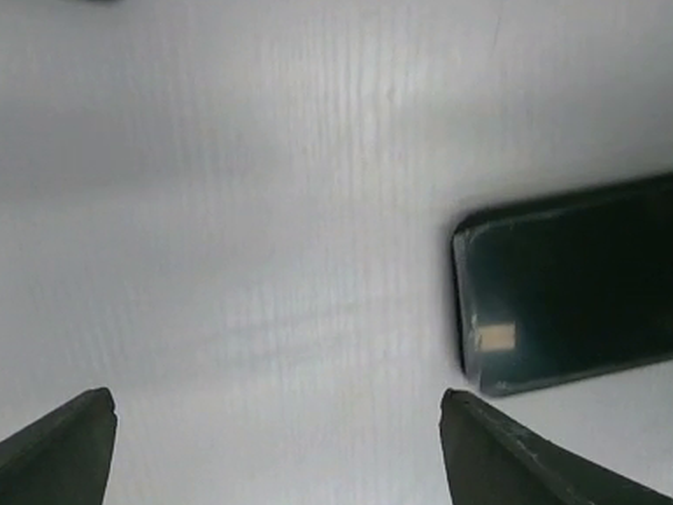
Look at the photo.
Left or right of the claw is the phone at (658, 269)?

Going by the photo, right.

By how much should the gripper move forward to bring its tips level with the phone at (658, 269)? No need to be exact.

The phone at (658, 269) is 102 millimeters ahead.

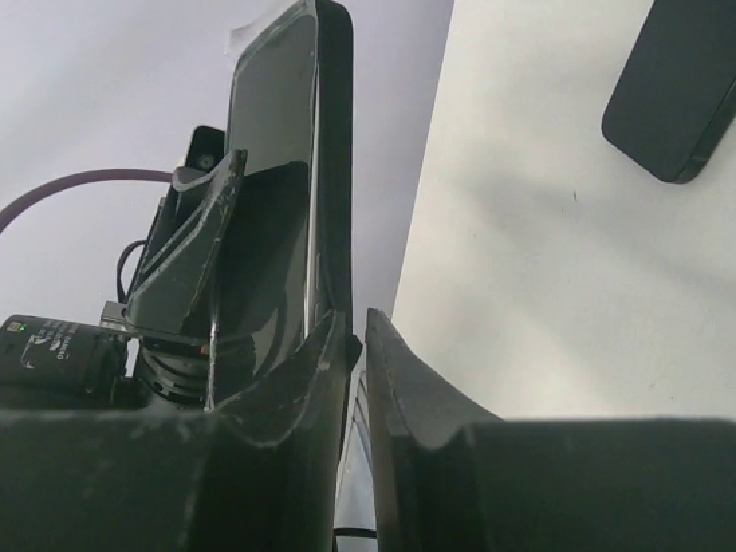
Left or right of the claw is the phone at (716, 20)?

Going by the photo, right.

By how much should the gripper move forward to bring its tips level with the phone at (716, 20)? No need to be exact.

The phone at (716, 20) is 131 millimeters ahead.

